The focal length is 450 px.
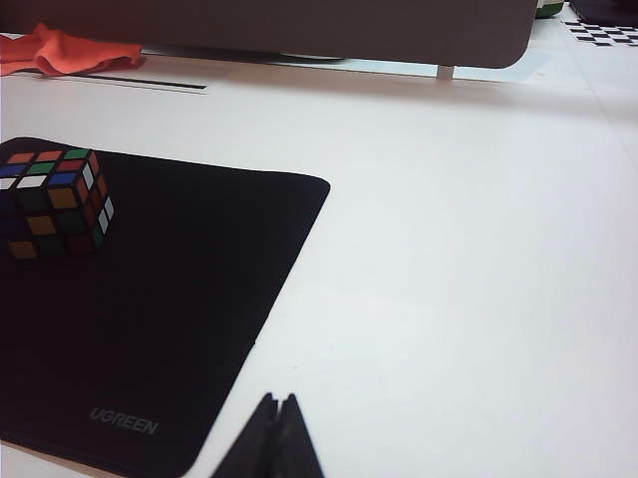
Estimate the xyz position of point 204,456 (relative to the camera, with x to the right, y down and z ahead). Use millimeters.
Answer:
(-55, 101, 211)

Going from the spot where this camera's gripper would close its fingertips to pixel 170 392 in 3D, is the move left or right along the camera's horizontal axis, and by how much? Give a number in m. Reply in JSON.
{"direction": "left", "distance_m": 0.070}

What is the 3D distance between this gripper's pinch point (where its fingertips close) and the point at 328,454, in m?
0.133

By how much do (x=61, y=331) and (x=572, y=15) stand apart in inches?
46.05

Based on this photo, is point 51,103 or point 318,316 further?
point 51,103

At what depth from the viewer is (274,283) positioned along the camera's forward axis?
30.4cm

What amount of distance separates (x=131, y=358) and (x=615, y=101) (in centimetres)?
63.7

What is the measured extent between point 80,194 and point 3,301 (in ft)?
0.269

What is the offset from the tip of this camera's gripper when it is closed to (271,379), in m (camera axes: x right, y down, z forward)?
(-0.020, 0.040, 0.149)

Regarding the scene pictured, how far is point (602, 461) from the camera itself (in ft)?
0.686

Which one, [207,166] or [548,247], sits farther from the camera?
[207,166]

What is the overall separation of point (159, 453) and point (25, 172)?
0.705 ft

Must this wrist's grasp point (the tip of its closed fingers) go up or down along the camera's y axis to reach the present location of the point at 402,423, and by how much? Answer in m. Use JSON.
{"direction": "down", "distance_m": 0.055}

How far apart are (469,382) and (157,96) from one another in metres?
0.540

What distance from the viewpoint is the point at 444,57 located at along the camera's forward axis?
635mm

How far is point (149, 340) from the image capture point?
0.865 ft

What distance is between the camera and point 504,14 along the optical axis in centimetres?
58.4

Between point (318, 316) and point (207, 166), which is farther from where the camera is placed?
point (207, 166)

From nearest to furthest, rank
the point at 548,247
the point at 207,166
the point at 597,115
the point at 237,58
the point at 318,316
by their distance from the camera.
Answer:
the point at 318,316 → the point at 548,247 → the point at 207,166 → the point at 597,115 → the point at 237,58

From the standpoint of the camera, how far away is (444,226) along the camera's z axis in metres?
0.361

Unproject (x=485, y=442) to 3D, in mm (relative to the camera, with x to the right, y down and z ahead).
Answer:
(77, 98, 217)

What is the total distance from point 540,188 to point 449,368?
0.233m

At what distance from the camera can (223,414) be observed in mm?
228

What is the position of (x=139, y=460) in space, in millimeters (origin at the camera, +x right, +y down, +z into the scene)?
(-84, 101, 207)

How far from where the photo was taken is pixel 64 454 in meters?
0.210

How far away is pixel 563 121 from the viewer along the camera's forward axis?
1.741ft

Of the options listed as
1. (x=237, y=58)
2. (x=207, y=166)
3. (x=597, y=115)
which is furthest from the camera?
(x=237, y=58)
